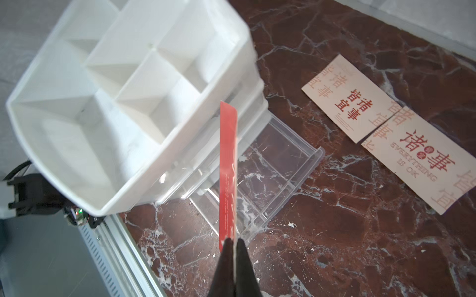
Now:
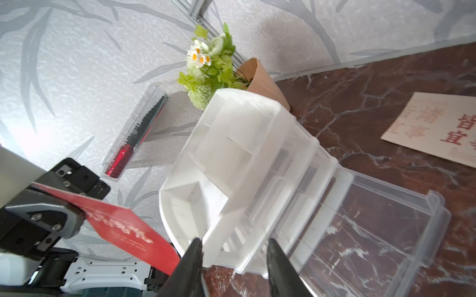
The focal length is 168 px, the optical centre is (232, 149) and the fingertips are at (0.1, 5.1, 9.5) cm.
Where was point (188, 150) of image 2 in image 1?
[69, 42]
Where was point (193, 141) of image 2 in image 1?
[83, 26]
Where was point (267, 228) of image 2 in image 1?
[195, 166]
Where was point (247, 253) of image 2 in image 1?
[171, 187]
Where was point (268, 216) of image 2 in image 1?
[197, 156]
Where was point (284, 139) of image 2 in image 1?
[237, 82]
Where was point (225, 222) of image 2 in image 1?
[152, 172]
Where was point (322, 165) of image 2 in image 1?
[255, 108]
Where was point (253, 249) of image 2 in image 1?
[177, 184]
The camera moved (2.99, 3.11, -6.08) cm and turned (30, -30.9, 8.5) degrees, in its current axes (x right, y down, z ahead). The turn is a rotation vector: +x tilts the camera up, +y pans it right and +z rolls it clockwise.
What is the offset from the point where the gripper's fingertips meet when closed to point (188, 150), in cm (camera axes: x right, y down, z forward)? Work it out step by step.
Same point in image 1: (69, 42)
Lens distortion: small, but non-square pixels can throw off triangulation
Estimated depth ≈ 33.9 cm
Right of the camera = (x - centre x) · depth / focal length = (188 - 232) · 33.9 / 168 = -8.9 cm
Down from the camera = (y - centre y) · depth / focal length = (150 - 149) · 33.9 / 168 = 0.2 cm
Offset = (right, down, depth) - fingertips = (-8.9, 0.2, 33.9) - (0.1, 5.1, 9.5) = (-9.0, -4.9, 24.4) cm
Between the fingers? no
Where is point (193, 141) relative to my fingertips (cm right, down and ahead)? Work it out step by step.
Same point in image 1: (83, 26)
Lens distortion: small, but non-square pixels can throw off triangulation
Estimated depth ≈ 34.0 cm
Right of the camera ≈ -7.8 cm
Down from the camera ≈ -1.5 cm
Offset = (right, down, depth) - fingertips = (-7.8, -1.5, 34.0) - (0.1, 5.1, 9.5) = (-7.9, -6.6, 24.5) cm
Between the fingers? no
